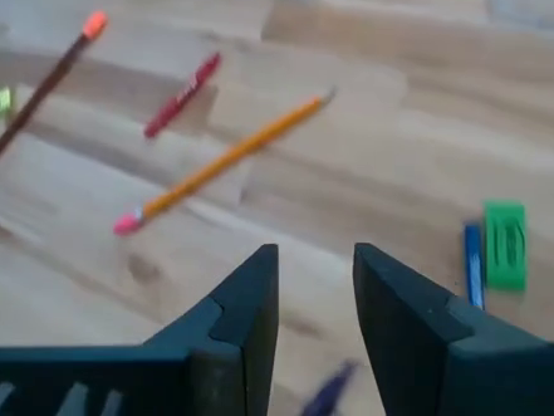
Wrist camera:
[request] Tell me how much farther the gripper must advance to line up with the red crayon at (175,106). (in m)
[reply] Approximately 0.238 metres.
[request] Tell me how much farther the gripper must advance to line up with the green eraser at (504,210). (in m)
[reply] Approximately 0.116 metres.
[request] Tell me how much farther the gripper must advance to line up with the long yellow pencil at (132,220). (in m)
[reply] Approximately 0.201 metres.
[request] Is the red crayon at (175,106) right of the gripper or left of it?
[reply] The answer is left.
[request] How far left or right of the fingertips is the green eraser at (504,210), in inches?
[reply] My estimate is 4.5 inches right.
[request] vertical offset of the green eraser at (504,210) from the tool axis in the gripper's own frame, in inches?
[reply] Shift 1.4 inches down.
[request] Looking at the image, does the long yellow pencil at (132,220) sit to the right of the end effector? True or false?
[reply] False.
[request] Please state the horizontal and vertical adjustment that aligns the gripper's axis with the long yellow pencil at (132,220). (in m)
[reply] Go 0.131 metres left and 0.081 metres down.
